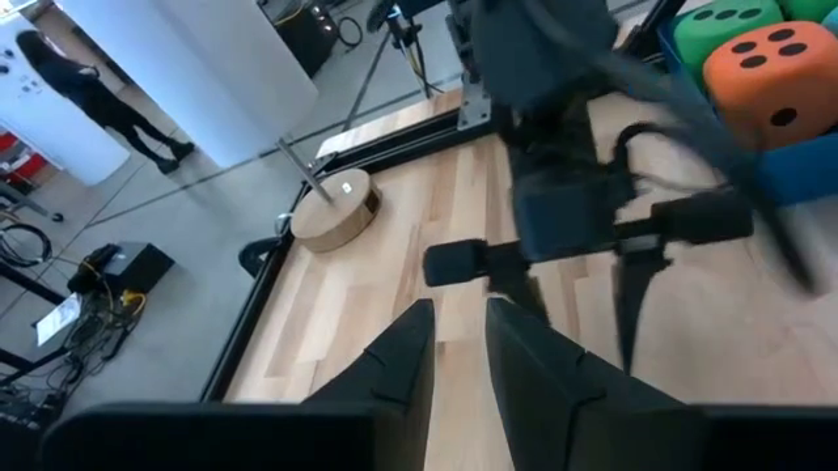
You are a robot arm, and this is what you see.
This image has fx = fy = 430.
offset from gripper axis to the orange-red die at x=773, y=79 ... Right by 26.2 cm / up by 6.1 cm.
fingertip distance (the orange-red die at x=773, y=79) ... 37.1 cm.
